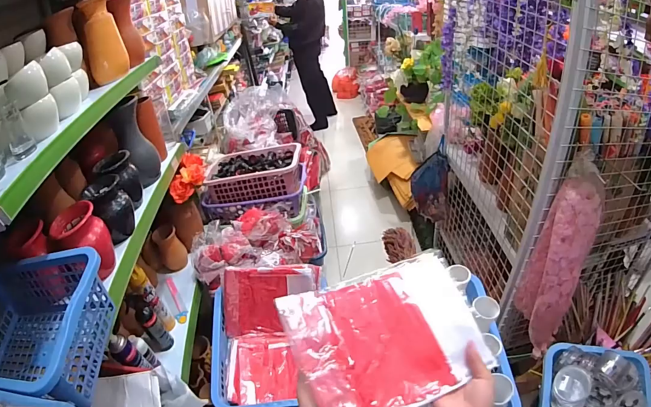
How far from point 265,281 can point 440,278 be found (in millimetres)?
593

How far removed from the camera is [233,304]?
3.115 feet

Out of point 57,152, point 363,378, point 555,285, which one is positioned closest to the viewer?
point 363,378

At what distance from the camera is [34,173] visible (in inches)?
19.78

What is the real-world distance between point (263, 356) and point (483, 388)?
646 millimetres

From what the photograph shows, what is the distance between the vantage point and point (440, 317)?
1.457ft

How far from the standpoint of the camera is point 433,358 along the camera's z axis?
416 mm

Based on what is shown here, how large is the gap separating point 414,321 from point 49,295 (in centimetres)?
77.0

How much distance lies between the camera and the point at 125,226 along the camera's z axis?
2.831 ft

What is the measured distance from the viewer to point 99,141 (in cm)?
91.9

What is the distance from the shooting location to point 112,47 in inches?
33.46

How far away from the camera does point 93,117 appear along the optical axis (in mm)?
762

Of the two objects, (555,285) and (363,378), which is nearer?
(363,378)

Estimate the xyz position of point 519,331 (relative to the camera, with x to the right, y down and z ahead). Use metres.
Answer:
(0.742, 0.490, 1.228)

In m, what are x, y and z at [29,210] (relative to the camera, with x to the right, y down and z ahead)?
(-0.658, 0.006, 0.626)

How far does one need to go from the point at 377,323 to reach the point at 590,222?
27.61 inches

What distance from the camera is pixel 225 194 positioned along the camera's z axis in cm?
151.4

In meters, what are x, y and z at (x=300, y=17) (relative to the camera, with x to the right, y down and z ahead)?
(-0.223, -1.483, 2.702)

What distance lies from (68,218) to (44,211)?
0.213 feet

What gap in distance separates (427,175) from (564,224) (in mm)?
1008

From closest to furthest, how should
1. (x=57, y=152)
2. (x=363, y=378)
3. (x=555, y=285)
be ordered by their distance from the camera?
(x=363, y=378) → (x=57, y=152) → (x=555, y=285)
